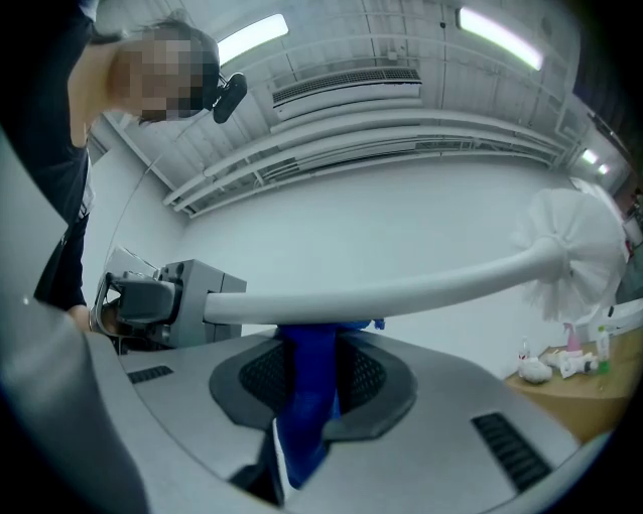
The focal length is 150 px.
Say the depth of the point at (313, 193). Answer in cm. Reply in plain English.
Looking through the camera, the point at (313, 193) is about 139.7 cm away.
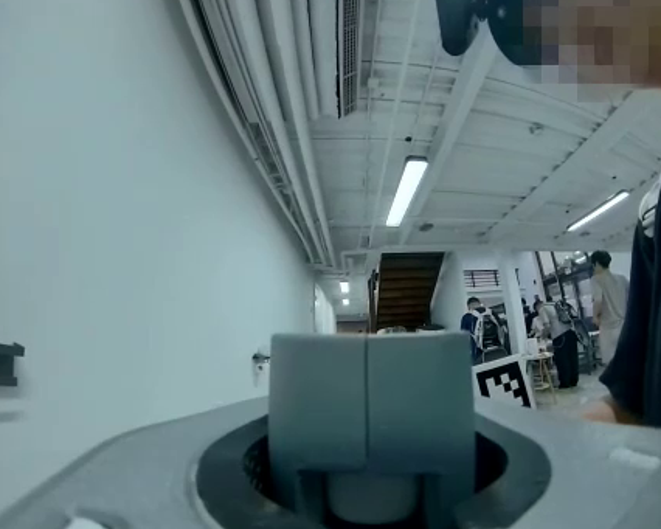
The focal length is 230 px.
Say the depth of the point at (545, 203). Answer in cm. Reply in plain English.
Looking through the camera, the point at (545, 203) is about 255.1 cm away.
